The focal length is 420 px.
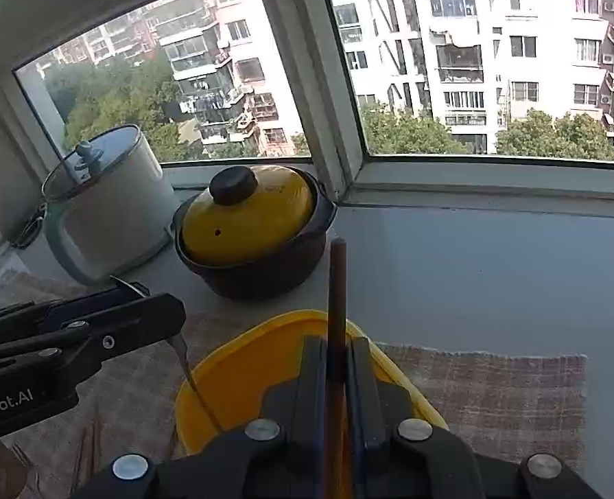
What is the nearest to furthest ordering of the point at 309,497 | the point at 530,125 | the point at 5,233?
1. the point at 309,497
2. the point at 530,125
3. the point at 5,233

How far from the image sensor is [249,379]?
0.255m

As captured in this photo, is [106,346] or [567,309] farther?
[567,309]

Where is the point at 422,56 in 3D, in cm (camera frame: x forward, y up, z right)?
(42.1, 21.3, 12.7)

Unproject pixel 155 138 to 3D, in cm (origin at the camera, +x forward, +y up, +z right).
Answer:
(67.9, 18.8, -26.3)

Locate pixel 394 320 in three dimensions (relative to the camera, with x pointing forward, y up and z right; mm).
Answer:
(389, -67, 82)

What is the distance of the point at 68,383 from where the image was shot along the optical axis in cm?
11.0

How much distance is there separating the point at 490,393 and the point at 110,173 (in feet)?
1.568

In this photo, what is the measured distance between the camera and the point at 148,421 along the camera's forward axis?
0.374 metres

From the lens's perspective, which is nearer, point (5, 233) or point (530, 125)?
point (530, 125)

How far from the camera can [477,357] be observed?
33.2 cm

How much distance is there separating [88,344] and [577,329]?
1.218ft

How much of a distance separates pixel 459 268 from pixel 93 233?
442mm

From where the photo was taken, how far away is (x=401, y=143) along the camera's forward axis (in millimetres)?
517

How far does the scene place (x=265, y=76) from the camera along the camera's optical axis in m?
0.516

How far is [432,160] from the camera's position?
51.2 cm

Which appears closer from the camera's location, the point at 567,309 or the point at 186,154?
the point at 567,309

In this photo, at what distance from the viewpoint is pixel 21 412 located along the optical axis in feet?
0.313

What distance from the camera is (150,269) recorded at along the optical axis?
550mm

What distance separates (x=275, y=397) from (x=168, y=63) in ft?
1.906

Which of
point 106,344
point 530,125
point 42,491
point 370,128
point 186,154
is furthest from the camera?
point 186,154

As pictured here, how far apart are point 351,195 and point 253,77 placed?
20.4 centimetres
